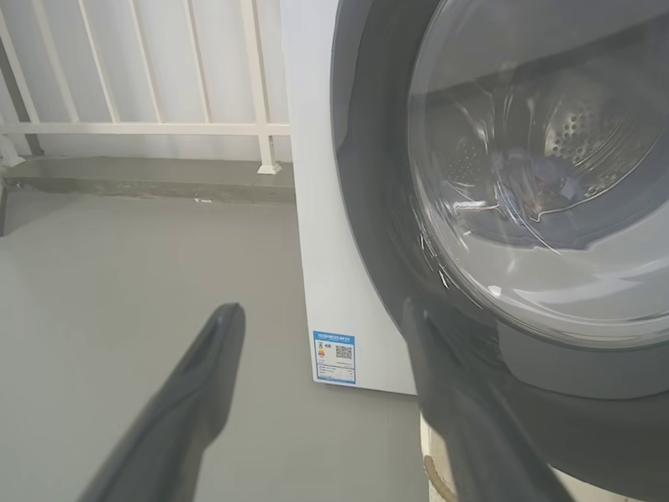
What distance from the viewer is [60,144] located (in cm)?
147.4

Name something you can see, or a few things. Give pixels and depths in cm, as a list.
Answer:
- white railing (133,122): 131.2 cm

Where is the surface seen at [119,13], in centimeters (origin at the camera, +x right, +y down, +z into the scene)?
(-61.2, -67.6, 112.7)

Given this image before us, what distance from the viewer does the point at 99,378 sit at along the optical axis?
761 millimetres

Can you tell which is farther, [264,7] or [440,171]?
[264,7]

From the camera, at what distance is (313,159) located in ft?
1.633

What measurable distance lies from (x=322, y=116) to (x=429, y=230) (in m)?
0.183

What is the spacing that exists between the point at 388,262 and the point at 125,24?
113.5 cm

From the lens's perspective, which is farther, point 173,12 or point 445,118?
point 173,12

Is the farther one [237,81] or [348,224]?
[237,81]

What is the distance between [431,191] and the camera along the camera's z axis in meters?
0.492

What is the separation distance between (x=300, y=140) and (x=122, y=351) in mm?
605

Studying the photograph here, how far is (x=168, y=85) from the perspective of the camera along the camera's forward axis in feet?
4.019

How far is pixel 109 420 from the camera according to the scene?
2.232ft

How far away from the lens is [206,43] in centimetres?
113.4

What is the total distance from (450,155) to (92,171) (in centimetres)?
138.5

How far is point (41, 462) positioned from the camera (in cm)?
61.8

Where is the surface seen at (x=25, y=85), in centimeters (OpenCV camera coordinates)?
(-100.8, -53.9, 128.8)
